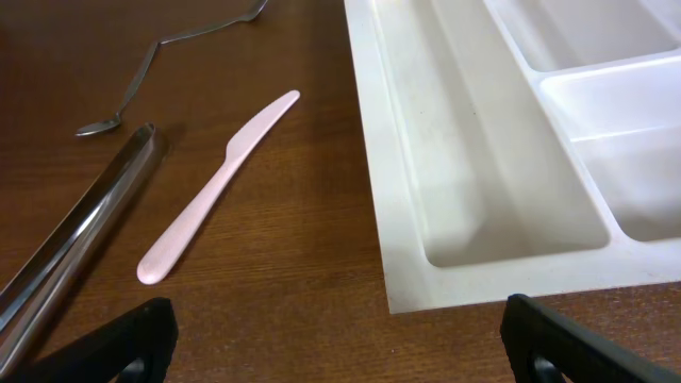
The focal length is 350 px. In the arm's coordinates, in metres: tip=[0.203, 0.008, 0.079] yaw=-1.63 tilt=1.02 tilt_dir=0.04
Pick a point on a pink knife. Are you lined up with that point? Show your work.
Pink knife: pixel (160, 260)
Where the gripper would land, going straight down: (368, 356)
Error right in the image ≈ -0.130 m
Error up in the image ≈ 0.055 m
Image right, in the arm's axes = (cos(yaw), sin(yaw)) = (cos(-1.63), sin(-1.63)) = (-0.059, -0.998)
Image up, in the arm's axes = (-sin(yaw), cos(yaw)) = (0.998, -0.059)
Move = error right × image right + error up × image up = -0.130 × (-0.059, -0.998) + 0.055 × (0.998, -0.059) = (0.063, 0.126) m
Target = tip + move = (0.203, 0.008) + (0.063, 0.126) = (0.266, 0.134) m
Distance to move = √(0.063² + 0.126²) = 0.141 m
Lined up (within 0.02 m)? 0.141 ≥ 0.02, so no
